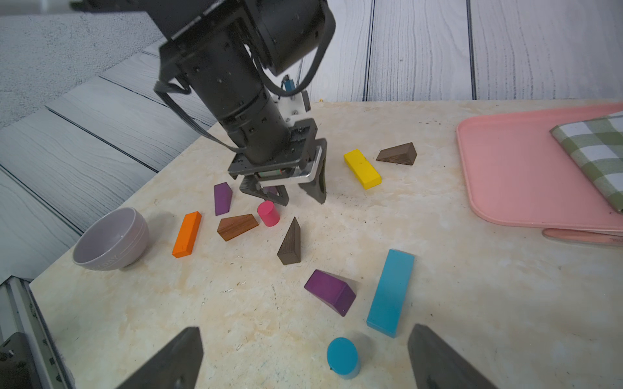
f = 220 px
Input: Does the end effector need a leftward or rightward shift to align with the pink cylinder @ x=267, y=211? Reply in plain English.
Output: To reach the pink cylinder @ x=267, y=211, the hand has to go left.
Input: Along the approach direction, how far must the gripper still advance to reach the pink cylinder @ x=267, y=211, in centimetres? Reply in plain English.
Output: To be level with the pink cylinder @ x=267, y=211, the gripper must still advance 25.1 cm.
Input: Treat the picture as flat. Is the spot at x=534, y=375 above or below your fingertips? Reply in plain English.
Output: The spot at x=534, y=375 appears below the fingertips in the picture.
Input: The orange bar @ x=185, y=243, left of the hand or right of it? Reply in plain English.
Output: The orange bar @ x=185, y=243 is positioned to the gripper's left.
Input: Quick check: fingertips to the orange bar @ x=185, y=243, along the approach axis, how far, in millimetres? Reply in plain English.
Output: Along the gripper's pointing direction, the orange bar @ x=185, y=243 lies ahead of the fingertips by 250 mm.
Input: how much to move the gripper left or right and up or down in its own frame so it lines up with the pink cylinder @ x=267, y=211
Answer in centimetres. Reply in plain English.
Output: Aligning the claw with the pink cylinder @ x=267, y=211 in the gripper frame takes 6.8 cm left and 7.8 cm down.
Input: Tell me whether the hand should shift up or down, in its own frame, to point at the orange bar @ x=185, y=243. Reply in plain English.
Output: For pointing at the orange bar @ x=185, y=243, the required vertical shift in the tool frame is down.
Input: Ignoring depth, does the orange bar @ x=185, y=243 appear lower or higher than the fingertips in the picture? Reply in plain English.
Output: The orange bar @ x=185, y=243 is higher in the picture.
